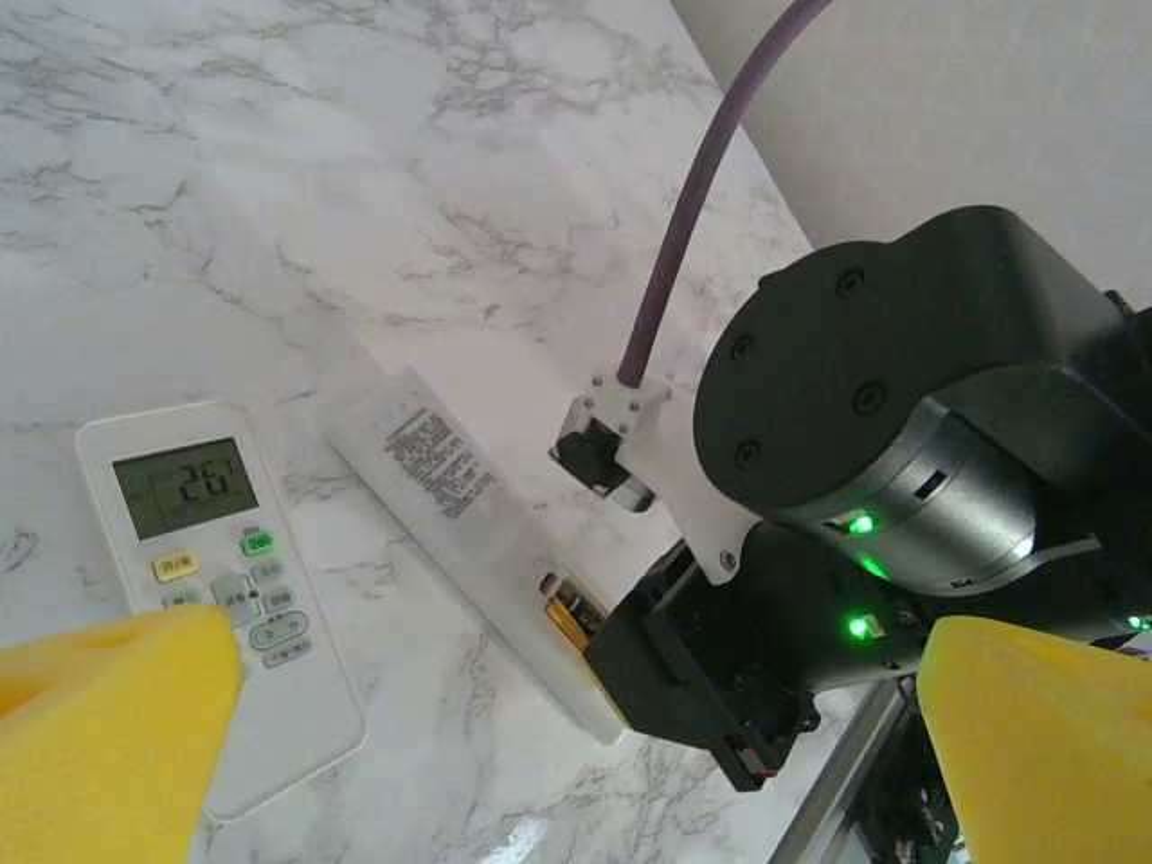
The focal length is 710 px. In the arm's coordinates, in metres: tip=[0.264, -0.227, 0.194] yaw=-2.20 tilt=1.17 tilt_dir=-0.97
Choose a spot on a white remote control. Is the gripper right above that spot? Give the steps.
White remote control: at (186, 499)
Going straight down, the gripper lands at: (234, 749)
Gap right in the picture ≈ -0.033 m
Gap up in the picture ≈ 0.072 m
Picture right, in the arm's axes = (cos(yaw), sin(yaw)) = (cos(-2.20), sin(-2.20)) = (-0.589, -0.808)
Picture up, in the arm's axes = (-sin(yaw), cos(yaw)) = (0.808, -0.589)
Move = gap right * picture right + gap up * picture up = -0.033 * (-0.589, -0.808) + 0.072 * (0.808, -0.589) = (0.078, -0.016) m
New position = tip + move = (0.264, -0.227) + (0.078, -0.016) = (0.342, -0.243) m
Distance to move = sqrt(0.078^2 + (-0.016)^2) = 0.080 m
Lined up (within 0.02 m)? 0.080 >= 0.02, so no
